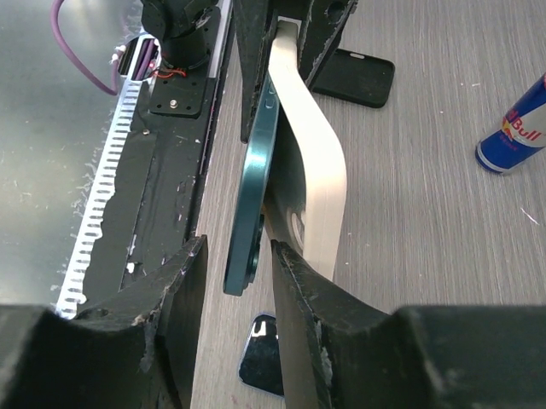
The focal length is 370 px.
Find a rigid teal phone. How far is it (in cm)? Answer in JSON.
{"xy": [255, 200], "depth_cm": 11.5}
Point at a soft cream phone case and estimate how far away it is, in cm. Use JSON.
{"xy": [313, 162], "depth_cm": 11.5}
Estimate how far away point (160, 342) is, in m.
0.070
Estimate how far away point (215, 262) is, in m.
0.414
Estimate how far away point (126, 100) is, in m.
0.505
